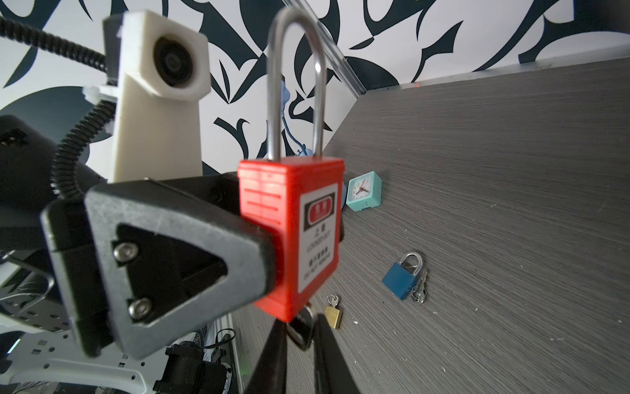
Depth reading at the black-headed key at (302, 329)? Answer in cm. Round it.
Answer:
8 cm
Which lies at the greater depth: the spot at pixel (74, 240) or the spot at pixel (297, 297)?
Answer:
The spot at pixel (74, 240)
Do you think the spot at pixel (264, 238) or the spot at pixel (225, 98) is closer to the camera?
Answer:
The spot at pixel (264, 238)
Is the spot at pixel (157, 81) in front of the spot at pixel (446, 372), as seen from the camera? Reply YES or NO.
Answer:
YES
